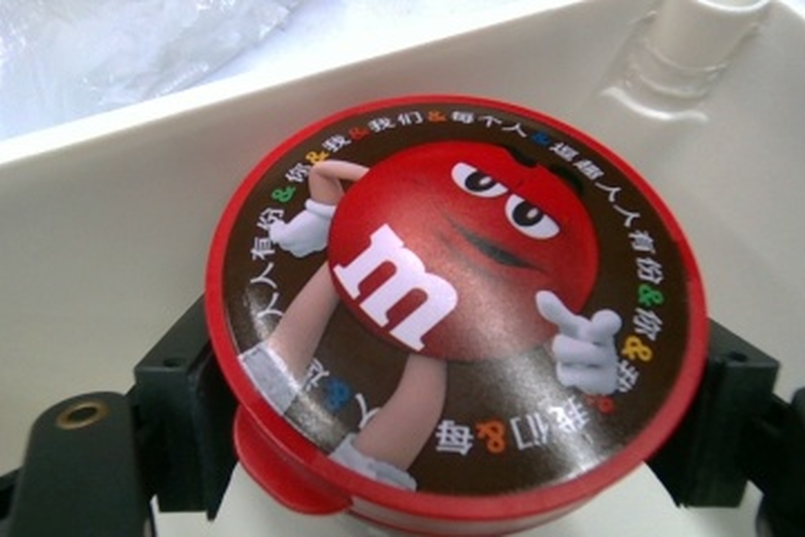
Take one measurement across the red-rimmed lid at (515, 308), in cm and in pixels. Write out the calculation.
True size: about 5.4 cm
Opposite edges: (209, 308), (703, 308)
Apparent size = 703 - 209 = 494 px
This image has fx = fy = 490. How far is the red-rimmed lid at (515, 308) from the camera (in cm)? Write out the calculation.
Depth = focal length * true size / apparent size = 490 * 5.4 / 494 = 5.4 cm
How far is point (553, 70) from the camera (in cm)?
10.1
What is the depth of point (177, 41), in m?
0.176
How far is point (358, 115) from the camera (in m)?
0.068
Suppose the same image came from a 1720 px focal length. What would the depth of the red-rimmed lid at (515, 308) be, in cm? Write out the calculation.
Depth = focal length * true size / apparent size = 1720 * 5.4 / 494 = 18.8 cm
